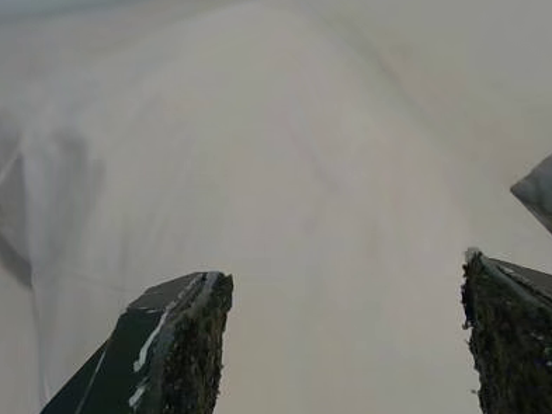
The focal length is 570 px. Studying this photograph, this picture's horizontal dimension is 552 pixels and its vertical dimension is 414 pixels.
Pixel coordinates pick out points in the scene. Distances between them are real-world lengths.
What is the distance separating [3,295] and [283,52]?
0.320m

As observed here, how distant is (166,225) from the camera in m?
0.308

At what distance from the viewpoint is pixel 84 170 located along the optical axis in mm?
356

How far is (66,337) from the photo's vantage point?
0.309 meters

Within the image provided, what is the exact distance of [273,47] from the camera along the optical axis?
1.501 ft

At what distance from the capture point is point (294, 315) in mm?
264

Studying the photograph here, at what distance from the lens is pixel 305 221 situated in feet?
0.998

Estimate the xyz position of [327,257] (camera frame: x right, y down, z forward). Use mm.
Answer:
(26, 26, 286)

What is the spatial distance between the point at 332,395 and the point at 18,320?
1.134 feet

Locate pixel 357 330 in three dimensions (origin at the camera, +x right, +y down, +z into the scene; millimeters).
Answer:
(37, 57, 258)

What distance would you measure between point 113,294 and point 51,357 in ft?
0.196

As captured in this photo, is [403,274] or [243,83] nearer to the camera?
[403,274]

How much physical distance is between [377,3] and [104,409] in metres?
0.853

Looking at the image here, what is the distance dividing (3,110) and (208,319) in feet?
1.502

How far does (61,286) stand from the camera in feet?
1.065

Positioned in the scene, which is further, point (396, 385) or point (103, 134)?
point (103, 134)

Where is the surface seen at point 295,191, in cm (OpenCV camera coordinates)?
(1.1, -0.8, 32.1)

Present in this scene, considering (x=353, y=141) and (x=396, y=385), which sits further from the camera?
(x=353, y=141)

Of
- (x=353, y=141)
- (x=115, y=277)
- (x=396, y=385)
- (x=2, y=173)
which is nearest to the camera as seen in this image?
(x=396, y=385)

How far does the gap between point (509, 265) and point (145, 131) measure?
0.992 feet

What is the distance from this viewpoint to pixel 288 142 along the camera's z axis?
0.354m

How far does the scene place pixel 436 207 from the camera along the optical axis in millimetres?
321

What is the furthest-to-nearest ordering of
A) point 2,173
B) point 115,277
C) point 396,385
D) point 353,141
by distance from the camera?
point 2,173 → point 353,141 → point 115,277 → point 396,385
